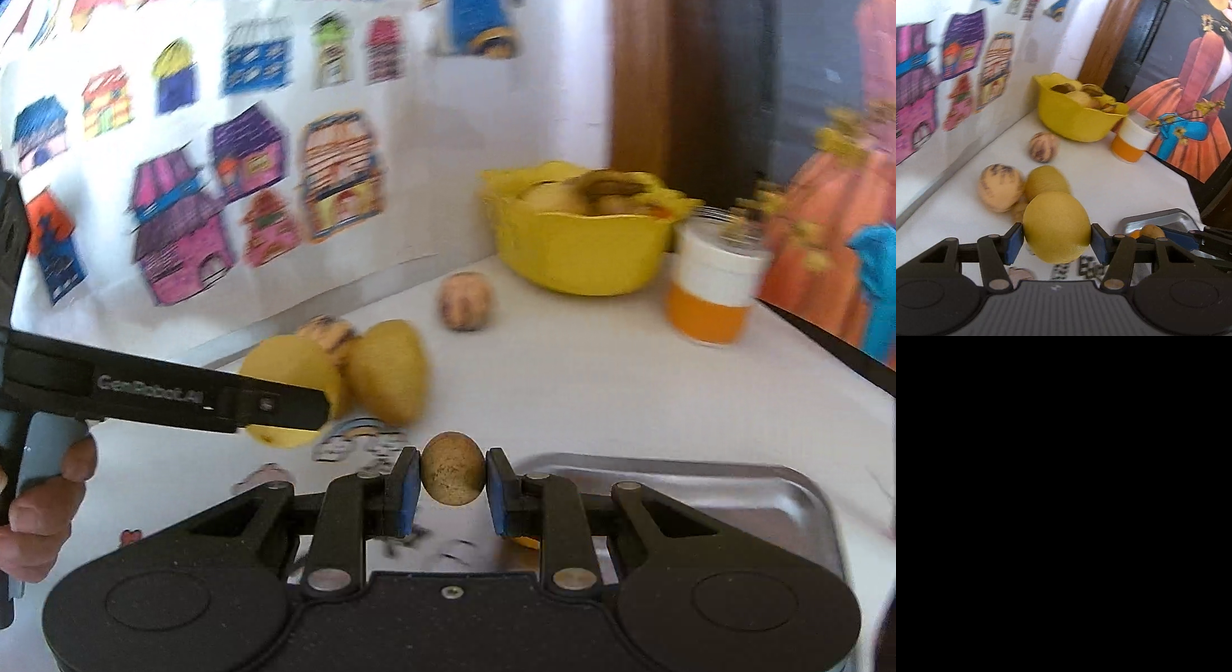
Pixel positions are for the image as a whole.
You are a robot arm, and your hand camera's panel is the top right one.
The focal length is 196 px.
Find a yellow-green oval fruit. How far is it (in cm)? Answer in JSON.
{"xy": [1046, 180], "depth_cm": 21.9}
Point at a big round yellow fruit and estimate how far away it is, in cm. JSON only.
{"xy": [1056, 227], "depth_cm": 12.7}
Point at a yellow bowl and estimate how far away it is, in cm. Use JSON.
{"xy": [1076, 121], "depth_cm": 35.2}
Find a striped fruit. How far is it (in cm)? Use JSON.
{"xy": [1000, 188], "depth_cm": 19.9}
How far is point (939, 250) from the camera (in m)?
0.079
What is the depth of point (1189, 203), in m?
0.405
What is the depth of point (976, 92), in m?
0.192
